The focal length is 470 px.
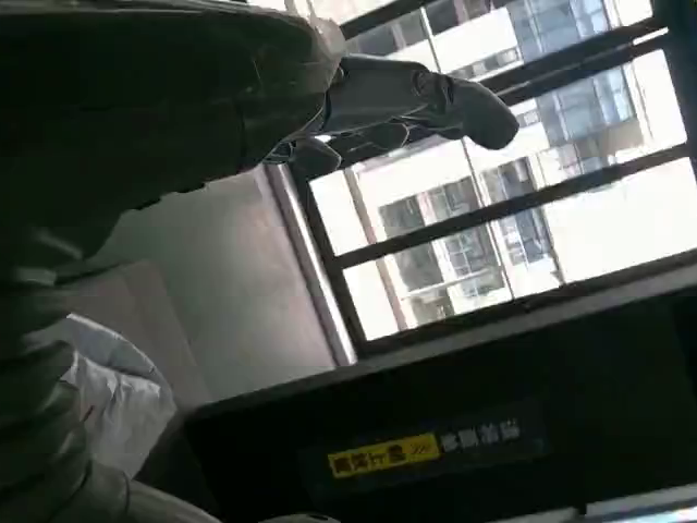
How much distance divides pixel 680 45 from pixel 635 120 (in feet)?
1.231

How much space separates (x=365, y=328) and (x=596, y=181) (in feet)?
5.167

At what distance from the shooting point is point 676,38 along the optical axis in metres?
2.057

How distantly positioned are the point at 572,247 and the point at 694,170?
67.8 cm

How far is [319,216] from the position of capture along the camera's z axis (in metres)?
2.871

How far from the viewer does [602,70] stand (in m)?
2.226

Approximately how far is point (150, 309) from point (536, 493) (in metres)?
0.371

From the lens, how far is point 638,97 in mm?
2180

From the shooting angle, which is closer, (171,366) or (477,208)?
(171,366)

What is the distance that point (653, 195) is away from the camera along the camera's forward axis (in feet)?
7.297

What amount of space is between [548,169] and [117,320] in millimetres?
2421

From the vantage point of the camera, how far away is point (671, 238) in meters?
2.224

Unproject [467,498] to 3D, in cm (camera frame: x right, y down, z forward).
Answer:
(10.0, 19.9, 38.2)

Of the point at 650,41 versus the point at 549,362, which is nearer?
the point at 549,362

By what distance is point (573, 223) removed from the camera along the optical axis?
239.8 centimetres

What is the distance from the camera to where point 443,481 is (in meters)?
0.386

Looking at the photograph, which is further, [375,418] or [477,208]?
[477,208]

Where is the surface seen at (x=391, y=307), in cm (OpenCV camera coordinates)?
(27.0, 28.5, 286.0)

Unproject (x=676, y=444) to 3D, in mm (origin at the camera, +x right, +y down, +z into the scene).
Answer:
(243, 136, 321)

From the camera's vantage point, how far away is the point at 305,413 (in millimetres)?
418
